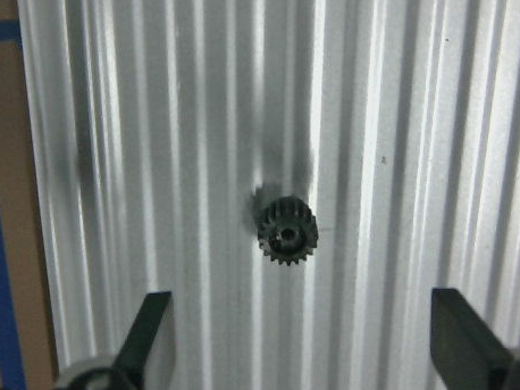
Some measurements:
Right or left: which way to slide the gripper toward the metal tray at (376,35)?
right

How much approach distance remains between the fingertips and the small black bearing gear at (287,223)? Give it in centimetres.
~2.7 centimetres

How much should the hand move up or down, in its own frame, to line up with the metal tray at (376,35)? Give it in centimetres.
up by 8.4 centimetres

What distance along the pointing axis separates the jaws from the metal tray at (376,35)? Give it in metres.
~0.028 metres

